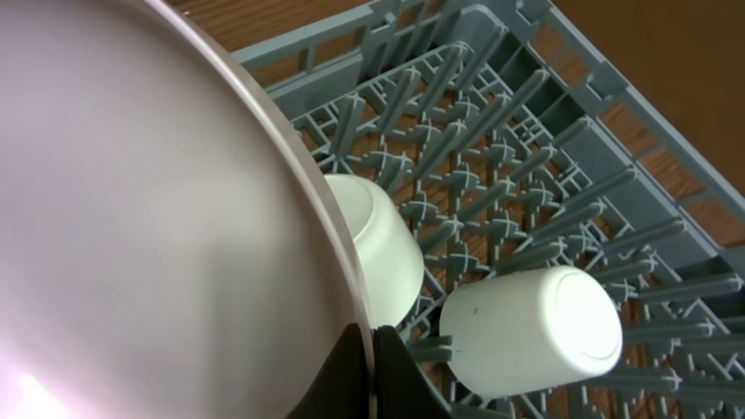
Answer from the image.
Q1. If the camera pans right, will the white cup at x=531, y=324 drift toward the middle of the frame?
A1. Yes.

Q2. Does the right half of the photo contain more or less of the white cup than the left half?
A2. More.

